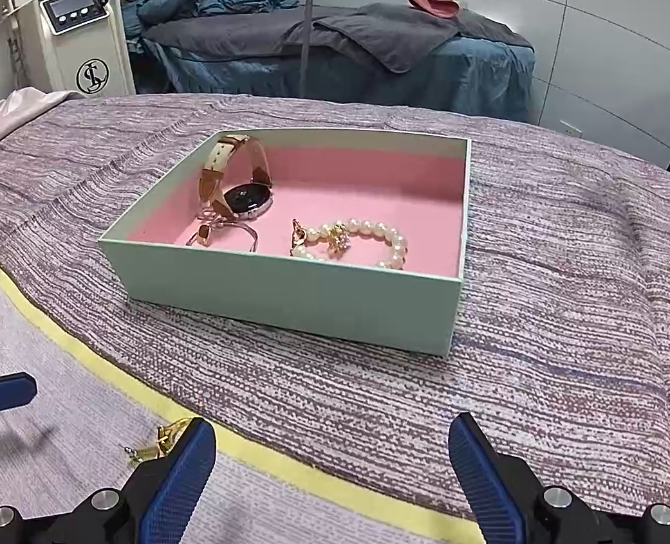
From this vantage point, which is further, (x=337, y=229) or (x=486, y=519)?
(x=337, y=229)

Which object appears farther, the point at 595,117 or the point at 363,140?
the point at 595,117

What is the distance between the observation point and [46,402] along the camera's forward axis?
16.9 cm

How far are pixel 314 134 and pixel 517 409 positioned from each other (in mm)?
230

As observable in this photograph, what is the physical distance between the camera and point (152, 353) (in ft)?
0.646

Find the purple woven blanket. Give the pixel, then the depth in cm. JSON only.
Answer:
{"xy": [592, 300], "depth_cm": 19.9}

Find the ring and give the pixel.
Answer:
[165,440]

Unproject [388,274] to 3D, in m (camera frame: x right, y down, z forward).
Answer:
(0.021, 0.001, 0.157)

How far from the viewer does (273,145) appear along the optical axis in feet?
0.983

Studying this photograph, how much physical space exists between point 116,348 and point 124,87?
1.493 meters

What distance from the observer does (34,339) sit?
203mm

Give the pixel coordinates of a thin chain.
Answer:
(221, 229)

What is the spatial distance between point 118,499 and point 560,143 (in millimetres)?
451

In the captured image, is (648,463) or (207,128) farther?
(207,128)

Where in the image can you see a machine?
(77,11)

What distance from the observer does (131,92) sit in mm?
1302

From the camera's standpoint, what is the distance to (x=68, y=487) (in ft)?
0.439

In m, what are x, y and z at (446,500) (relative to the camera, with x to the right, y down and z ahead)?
(0.043, 0.087, 0.129)

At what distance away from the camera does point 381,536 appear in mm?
120

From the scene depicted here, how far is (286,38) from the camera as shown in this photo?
887 millimetres

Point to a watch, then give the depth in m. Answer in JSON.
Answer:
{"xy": [241, 185], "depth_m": 0.307}

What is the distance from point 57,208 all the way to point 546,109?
1400 mm

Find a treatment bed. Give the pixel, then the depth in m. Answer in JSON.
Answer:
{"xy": [335, 49], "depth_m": 0.786}
